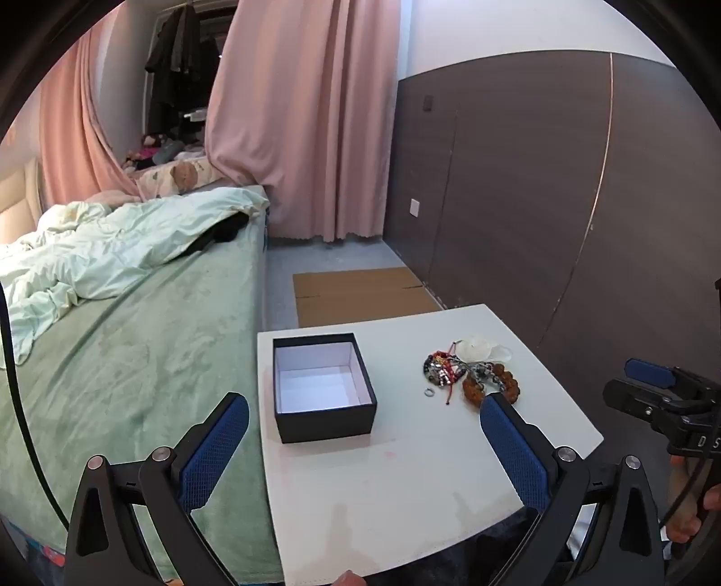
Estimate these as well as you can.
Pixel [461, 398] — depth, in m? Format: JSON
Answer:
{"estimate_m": 0.35}
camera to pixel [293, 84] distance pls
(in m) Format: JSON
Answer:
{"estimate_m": 1.14}
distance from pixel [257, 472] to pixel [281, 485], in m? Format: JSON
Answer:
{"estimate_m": 0.03}
